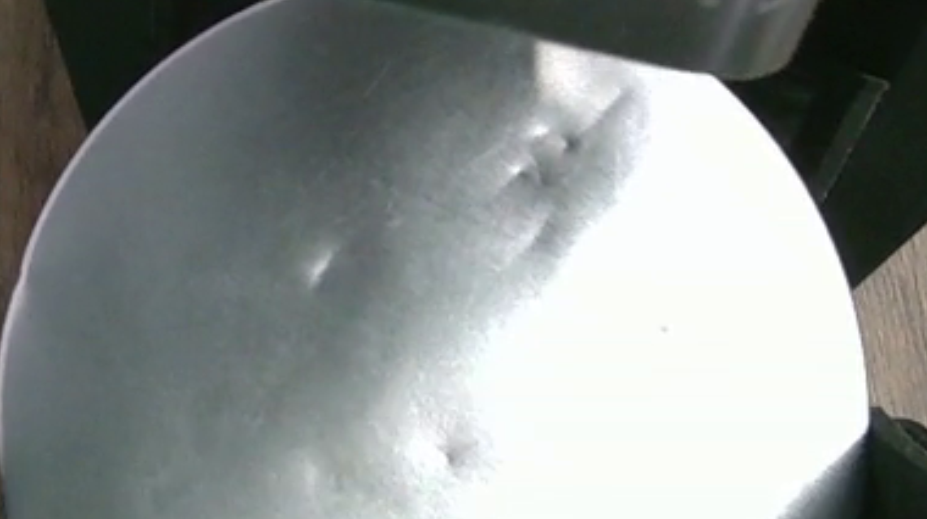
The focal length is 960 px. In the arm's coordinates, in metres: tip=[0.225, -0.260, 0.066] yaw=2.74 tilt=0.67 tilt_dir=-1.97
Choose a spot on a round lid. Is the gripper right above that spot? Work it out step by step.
Round lid: at (428, 374)
Where the gripper would land: (394, 485)
Error right in the image ≈ 0.003 m
Error up in the image ≈ 0.011 m
Image right, in the arm's axes = (cos(yaw), sin(yaw)) = (cos(2.74), sin(2.74)) = (-0.920, 0.391)
Image up, in the arm's axes = (-sin(yaw), cos(yaw)) = (-0.391, -0.920)
Move = error right × image right + error up × image up = 0.003 × (-0.920, 0.391) + 0.011 × (-0.391, -0.920) = (-0.007, -0.009) m
New position = tip + move = (0.225, -0.260) + (-0.007, -0.009) = (0.218, -0.269) m
Length of the move = √((-0.007)² + (-0.009)²) = 0.011 m
Lined up (within 0.02 m)? 0.011 < 0.02, so yes
